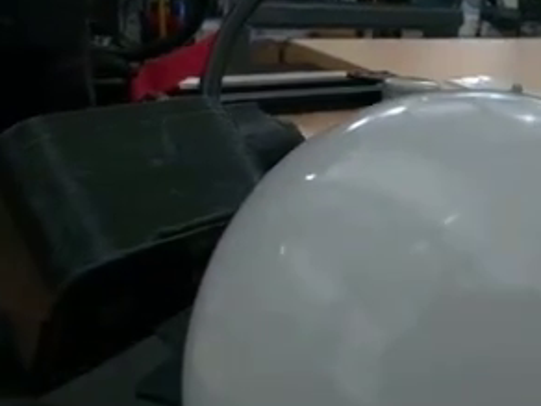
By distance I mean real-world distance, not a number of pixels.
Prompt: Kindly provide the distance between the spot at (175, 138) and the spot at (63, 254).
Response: 3.1 cm

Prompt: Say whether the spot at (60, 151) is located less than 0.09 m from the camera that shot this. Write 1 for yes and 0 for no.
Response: 0

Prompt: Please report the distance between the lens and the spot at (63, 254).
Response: 10.4 cm

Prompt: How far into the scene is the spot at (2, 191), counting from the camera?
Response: 11.4 cm

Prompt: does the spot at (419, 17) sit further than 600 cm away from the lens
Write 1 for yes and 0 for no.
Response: 0

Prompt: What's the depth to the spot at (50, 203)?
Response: 10.8 cm

